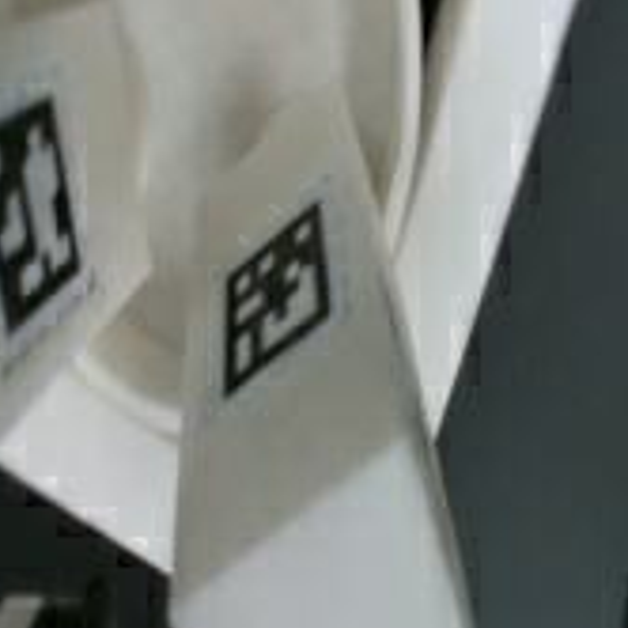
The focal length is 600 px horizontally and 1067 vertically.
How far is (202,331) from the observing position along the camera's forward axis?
108 mm

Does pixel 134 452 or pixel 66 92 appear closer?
pixel 66 92

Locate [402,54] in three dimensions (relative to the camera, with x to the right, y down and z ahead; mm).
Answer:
(20, -32, 131)

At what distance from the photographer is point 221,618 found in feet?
0.266

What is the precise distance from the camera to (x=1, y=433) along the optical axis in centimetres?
9.7

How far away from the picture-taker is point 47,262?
10.8 cm

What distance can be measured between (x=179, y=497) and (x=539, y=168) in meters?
0.117

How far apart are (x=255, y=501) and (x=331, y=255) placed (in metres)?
0.028

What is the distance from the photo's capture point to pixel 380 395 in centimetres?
7.9

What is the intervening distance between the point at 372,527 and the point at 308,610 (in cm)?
1.2

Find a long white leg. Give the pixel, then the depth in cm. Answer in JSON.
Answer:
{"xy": [304, 471], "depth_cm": 8.0}

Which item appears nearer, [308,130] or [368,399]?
[368,399]

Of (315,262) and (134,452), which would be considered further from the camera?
(134,452)

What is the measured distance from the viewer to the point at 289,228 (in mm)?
109

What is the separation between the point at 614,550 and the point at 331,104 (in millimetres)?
129

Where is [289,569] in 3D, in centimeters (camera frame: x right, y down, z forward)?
(-0.3, 1.9, 7.9)

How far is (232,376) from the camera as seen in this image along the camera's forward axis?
0.318 ft

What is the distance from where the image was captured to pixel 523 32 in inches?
5.01
